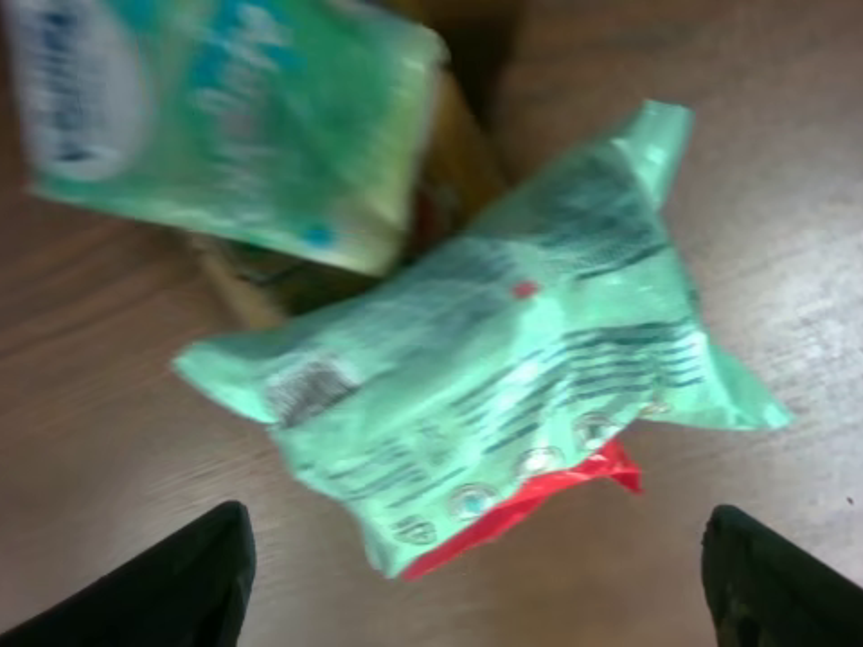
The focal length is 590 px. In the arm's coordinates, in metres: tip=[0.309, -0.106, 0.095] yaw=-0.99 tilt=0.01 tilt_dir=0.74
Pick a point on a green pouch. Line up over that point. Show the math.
Green pouch: pixel (516, 360)
Where the gripper would land: (475, 428)
Offset right in the picture ~ 0.009 m
Offset up in the picture ~ 0.016 m
Picture right, in the arm's axes = (cos(yaw), sin(yaw)) = (cos(-0.99), sin(-0.99)) = (0.549, -0.836)
Picture up, in the arm's axes = (-sin(yaw), cos(yaw)) = (0.836, 0.549)
Move = offset right * picture right + offset up * picture up = 0.009 * (0.549, -0.836) + 0.016 * (0.836, 0.549) = (0.018, 0.001) m
New position = tip + move = (0.309, -0.106) + (0.018, 0.001) = (0.327, -0.105) m
Distance to move = sqrt(0.018**2 + 0.001**2) = 0.018 m
Already lined up (within 0.02 m)? 0.018 < 0.02, so yes
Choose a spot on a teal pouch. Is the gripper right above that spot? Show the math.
Teal pouch: pixel (229, 108)
Where the gripper would land: (475, 428)
Offset right in the picture ~ -0.045 m
Offset up in the picture ~ 0.063 m
Picture right, in the arm's axes = (cos(yaw), sin(yaw)) = (cos(-0.99), sin(-0.99)) = (0.549, -0.836)
Picture up, in the arm's axes = (-sin(yaw), cos(yaw)) = (0.836, 0.549)
Move = offset right * picture right + offset up * picture up = -0.045 * (0.549, -0.836) + 0.063 * (0.836, 0.549) = (0.028, 0.072) m
New position = tip + move = (0.309, -0.106) + (0.028, 0.072) = (0.337, -0.034) m
Distance to move = sqrt(0.028**2 + 0.072**2) = 0.077 m
Lined up (within 0.02 m)? 0.077 >= 0.02, so no
